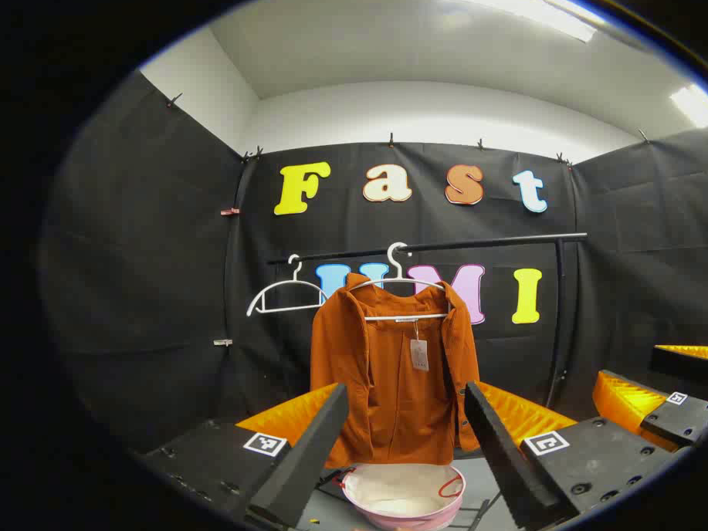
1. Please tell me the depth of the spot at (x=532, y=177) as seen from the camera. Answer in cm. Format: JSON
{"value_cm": 97.0}
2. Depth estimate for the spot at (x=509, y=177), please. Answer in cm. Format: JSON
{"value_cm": 102.0}
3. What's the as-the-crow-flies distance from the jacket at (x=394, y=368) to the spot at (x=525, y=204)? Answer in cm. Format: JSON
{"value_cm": 106.2}
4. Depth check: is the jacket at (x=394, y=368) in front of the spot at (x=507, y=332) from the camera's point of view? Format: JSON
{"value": true}
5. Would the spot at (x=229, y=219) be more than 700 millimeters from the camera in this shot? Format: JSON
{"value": true}
